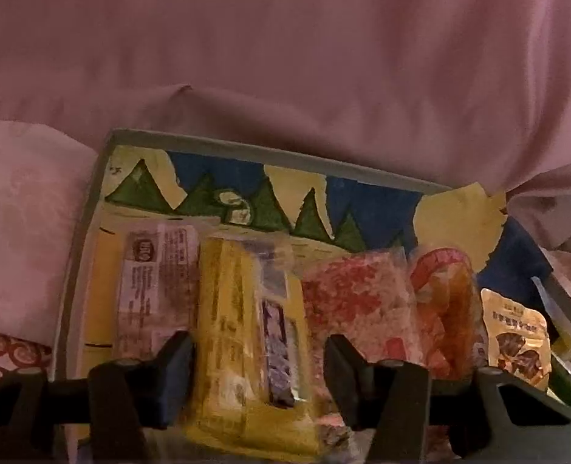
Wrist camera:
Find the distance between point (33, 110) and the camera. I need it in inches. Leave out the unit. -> 12.9
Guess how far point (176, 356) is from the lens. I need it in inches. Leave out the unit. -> 4.7
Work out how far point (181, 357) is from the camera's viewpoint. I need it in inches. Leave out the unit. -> 4.9
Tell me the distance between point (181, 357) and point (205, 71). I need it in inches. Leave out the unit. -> 14.8
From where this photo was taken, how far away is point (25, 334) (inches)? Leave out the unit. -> 7.2
